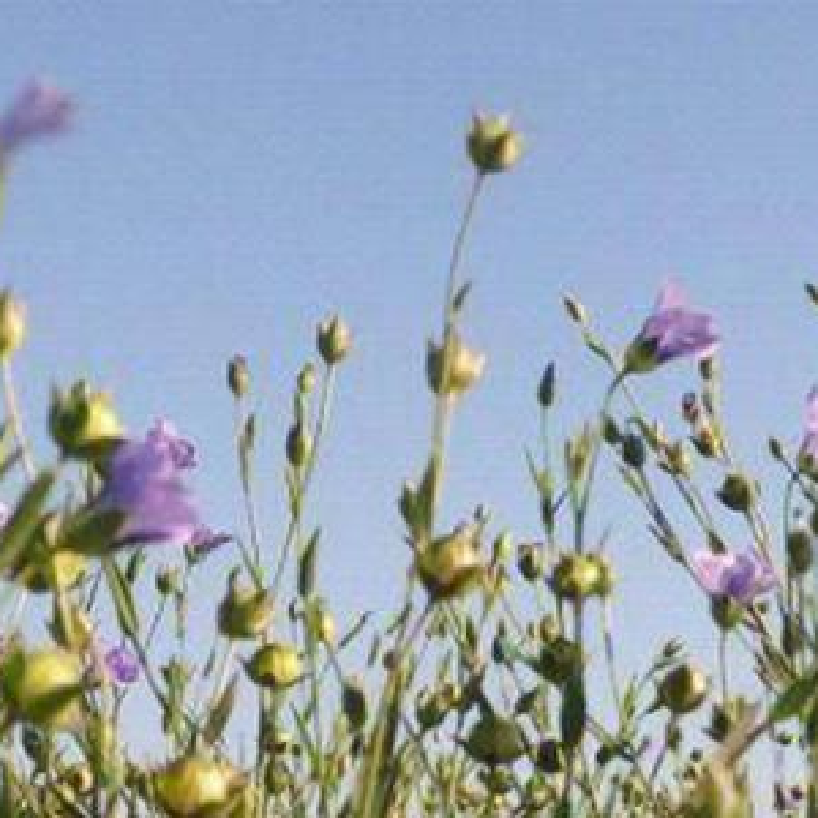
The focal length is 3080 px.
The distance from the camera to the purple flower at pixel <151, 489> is 334 mm.
